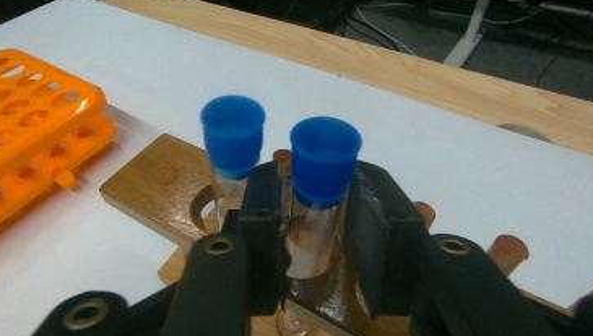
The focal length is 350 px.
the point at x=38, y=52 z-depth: 36.1 cm
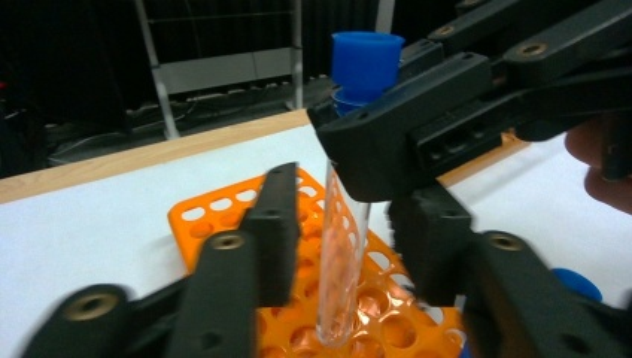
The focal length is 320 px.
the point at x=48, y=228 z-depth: 30.5 cm
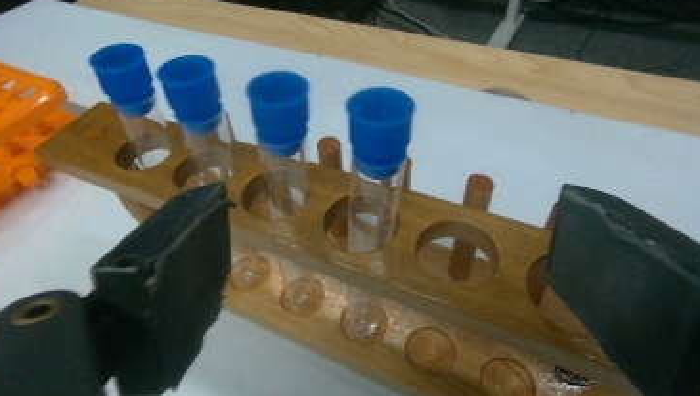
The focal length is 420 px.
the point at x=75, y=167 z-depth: 15.4 cm
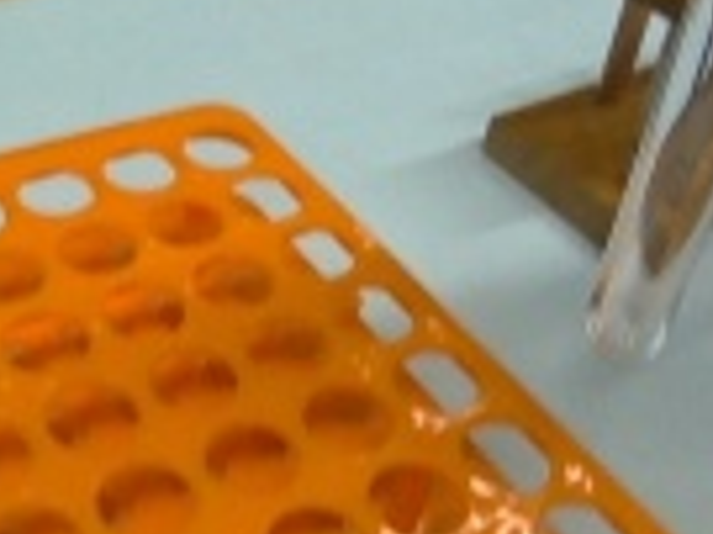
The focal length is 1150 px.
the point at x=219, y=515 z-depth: 20.8 cm
